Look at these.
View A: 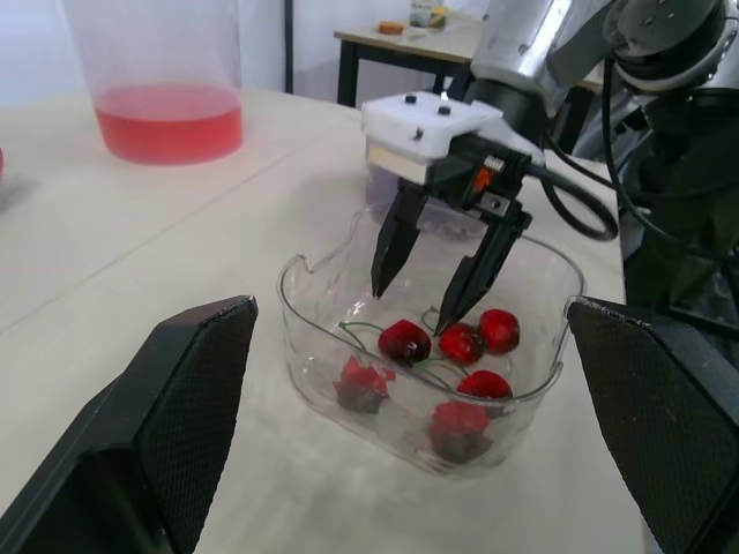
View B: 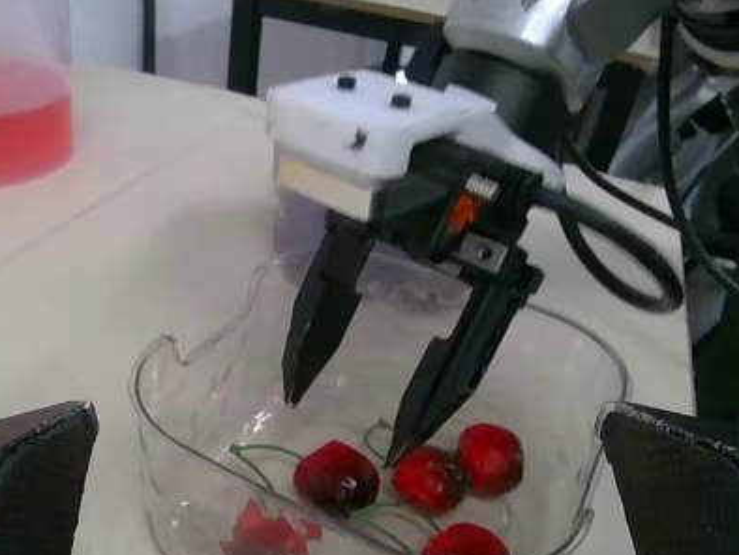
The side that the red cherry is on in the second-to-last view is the right.
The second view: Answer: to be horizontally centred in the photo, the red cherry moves left.
